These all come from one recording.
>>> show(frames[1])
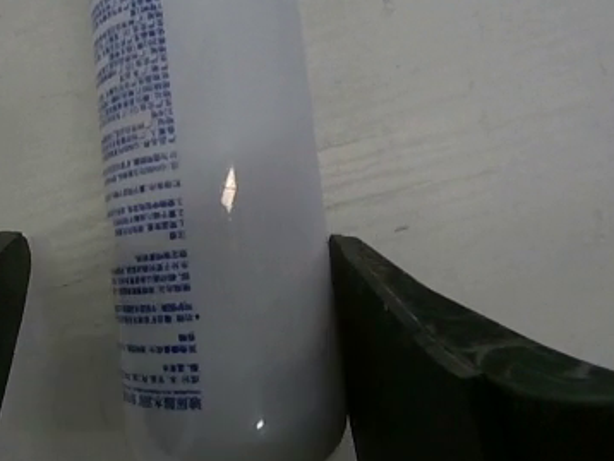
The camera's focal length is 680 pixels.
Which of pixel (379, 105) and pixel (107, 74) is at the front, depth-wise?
Pixel (107, 74)
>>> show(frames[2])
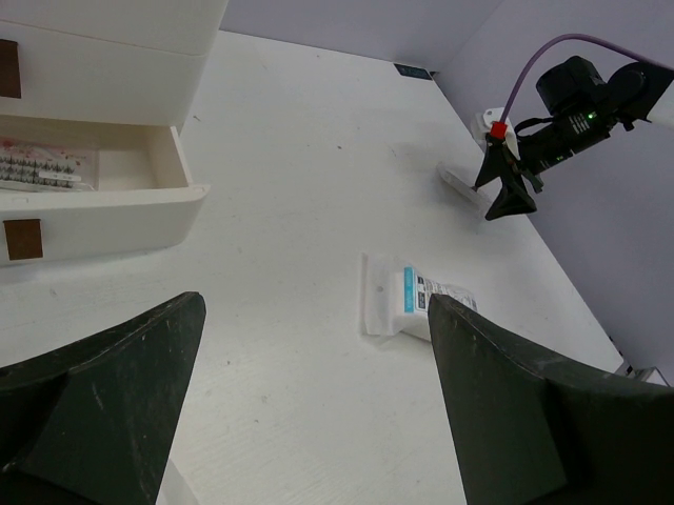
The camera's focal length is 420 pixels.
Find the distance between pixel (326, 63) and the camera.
Around 70.0 cm
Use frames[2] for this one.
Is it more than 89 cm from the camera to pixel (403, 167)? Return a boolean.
False
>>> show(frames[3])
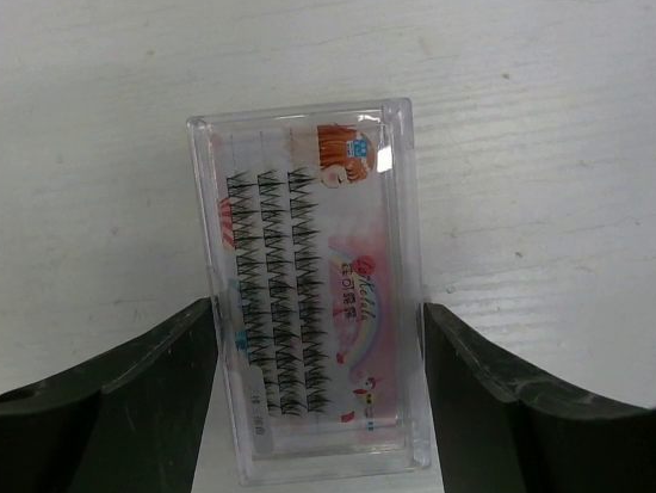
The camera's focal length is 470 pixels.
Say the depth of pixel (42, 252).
Around 15.1 cm
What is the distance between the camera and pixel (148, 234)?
Around 14.9 cm
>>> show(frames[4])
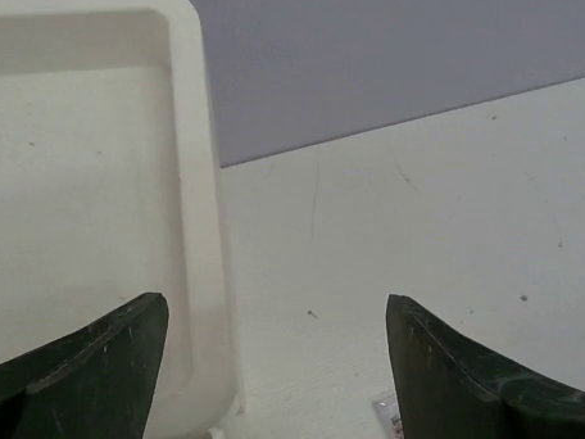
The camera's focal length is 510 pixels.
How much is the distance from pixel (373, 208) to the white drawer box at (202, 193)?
Around 31.6 cm
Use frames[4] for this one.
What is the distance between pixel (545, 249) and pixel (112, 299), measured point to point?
Around 44.0 cm
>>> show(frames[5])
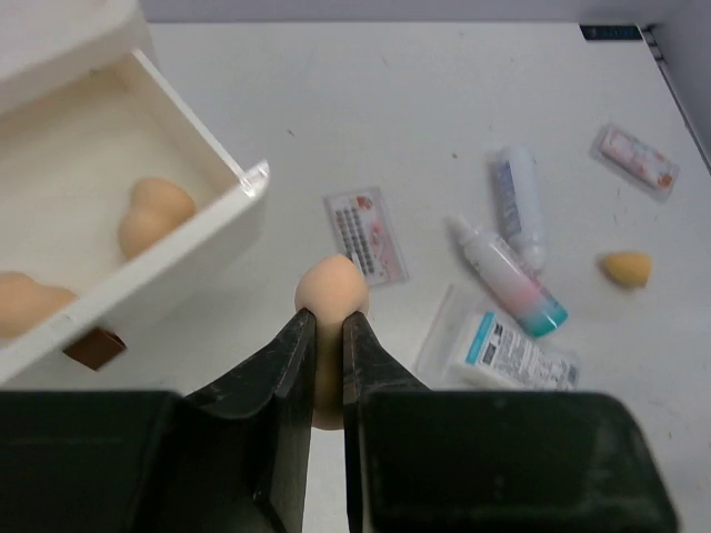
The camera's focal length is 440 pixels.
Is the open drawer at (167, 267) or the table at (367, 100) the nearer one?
The open drawer
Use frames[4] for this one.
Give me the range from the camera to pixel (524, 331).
Around 46.5 cm
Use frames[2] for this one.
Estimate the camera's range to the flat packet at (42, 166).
Around 35.0 cm
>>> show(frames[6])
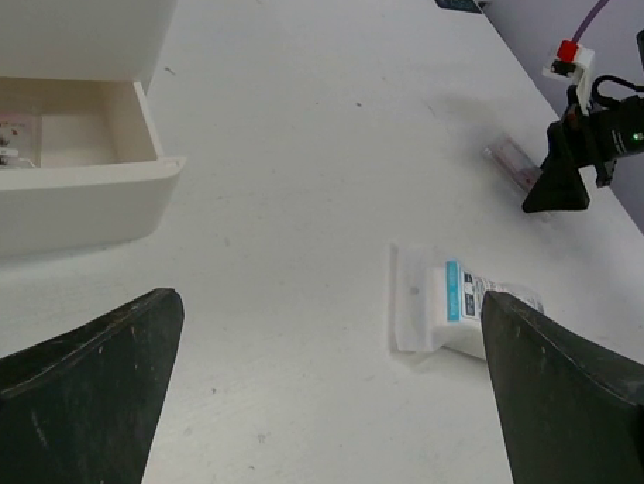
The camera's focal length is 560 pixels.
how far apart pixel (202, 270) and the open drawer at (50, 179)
Around 13.2 cm
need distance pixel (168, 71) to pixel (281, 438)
Around 33.4 cm
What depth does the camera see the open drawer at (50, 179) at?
Around 31.7 cm
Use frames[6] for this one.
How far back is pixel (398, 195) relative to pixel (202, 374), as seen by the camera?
Around 18.5 cm
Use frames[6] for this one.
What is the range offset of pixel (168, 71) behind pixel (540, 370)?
Around 40.2 cm
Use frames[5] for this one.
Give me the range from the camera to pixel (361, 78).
Around 56.4 cm
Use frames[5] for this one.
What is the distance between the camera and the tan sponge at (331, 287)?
Around 14.1 cm
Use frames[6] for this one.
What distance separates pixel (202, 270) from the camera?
Around 41.9 cm
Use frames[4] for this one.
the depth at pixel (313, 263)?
Around 48.0 cm
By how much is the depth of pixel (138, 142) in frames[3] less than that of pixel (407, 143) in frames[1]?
2.2 cm
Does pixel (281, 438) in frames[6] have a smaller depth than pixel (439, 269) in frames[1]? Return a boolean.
False
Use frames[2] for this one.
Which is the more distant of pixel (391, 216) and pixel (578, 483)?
Pixel (391, 216)
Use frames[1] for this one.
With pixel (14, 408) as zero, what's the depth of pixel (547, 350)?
Around -5.6 cm
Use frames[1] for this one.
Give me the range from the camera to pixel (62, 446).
Around 15.0 cm
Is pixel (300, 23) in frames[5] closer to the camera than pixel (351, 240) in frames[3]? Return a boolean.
False
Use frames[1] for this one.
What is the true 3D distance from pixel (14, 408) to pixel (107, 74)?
Around 8.1 cm
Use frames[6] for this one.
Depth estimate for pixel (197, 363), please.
Around 38.0 cm
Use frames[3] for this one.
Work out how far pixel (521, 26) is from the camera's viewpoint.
Around 13.7 cm
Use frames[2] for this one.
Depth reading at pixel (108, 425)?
Around 8.8 cm
